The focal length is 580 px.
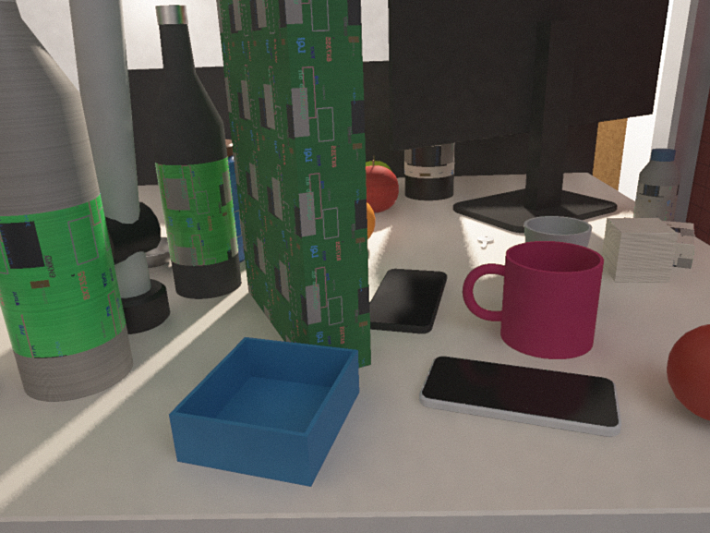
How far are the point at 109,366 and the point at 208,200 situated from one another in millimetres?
208

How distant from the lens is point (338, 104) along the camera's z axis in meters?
0.415

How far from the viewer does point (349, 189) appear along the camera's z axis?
0.439m

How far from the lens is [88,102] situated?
1.628ft

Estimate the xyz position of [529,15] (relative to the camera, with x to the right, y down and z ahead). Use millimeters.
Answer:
(243, -350, 805)

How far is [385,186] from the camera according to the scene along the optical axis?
90.6cm

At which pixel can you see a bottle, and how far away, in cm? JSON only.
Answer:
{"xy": [657, 187], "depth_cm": 78.9}

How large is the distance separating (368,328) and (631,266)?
1.104ft

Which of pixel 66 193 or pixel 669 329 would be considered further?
pixel 669 329

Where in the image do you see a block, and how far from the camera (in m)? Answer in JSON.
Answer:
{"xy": [639, 249], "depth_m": 0.633}

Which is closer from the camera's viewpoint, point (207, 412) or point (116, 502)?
point (116, 502)

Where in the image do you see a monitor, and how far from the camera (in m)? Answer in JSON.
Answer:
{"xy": [522, 79], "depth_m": 0.833}

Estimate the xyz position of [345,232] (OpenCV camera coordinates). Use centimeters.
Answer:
(-0.7, -2.7, 45.0)

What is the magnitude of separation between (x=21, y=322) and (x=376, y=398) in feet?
0.912

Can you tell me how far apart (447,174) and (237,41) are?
561 millimetres

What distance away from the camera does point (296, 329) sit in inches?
19.54

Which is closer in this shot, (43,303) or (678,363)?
(678,363)

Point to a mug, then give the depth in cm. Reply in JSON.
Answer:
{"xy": [544, 297], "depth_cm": 48.3}

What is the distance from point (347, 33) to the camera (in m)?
0.401

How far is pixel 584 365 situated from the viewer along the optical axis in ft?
1.605

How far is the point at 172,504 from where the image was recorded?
1.168ft
